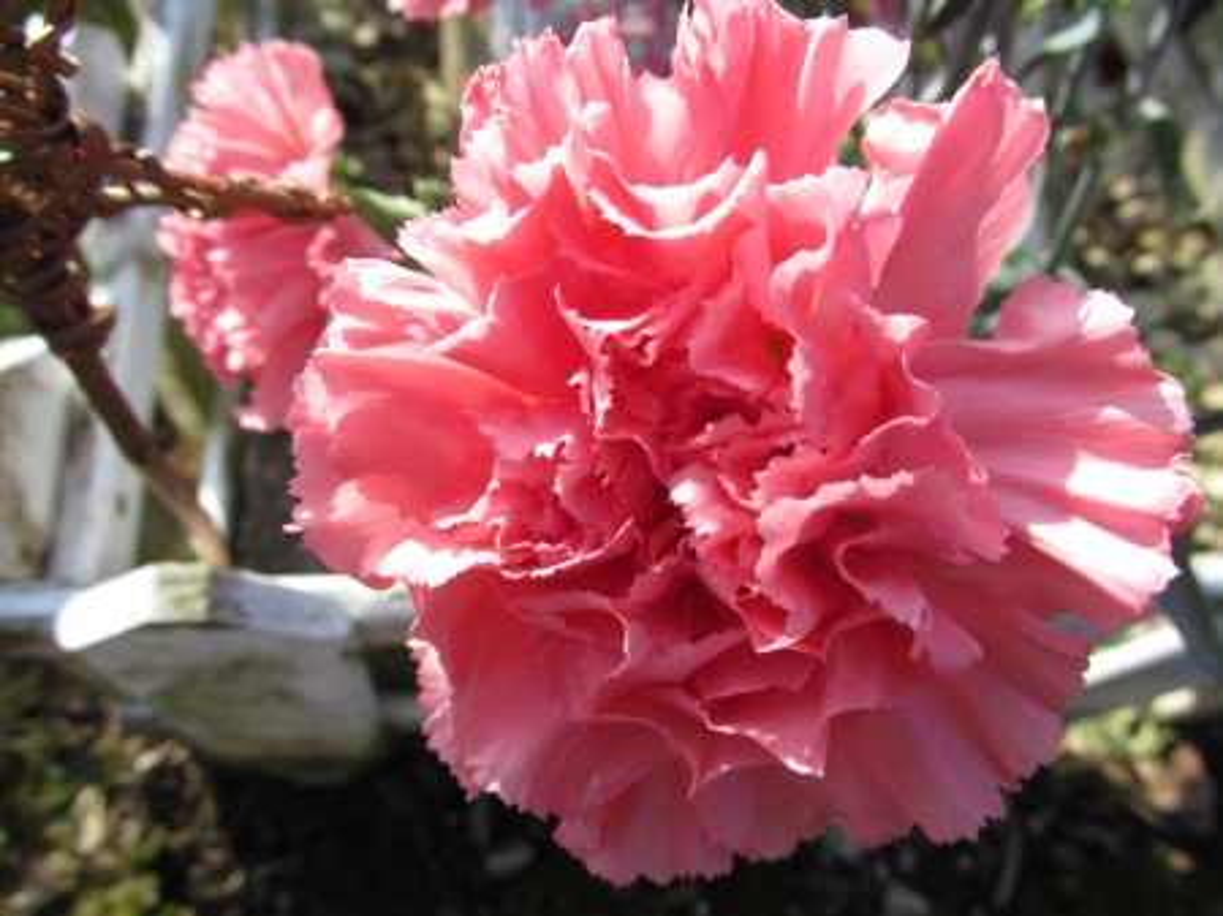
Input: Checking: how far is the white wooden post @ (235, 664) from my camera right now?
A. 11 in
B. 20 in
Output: A. 11 in
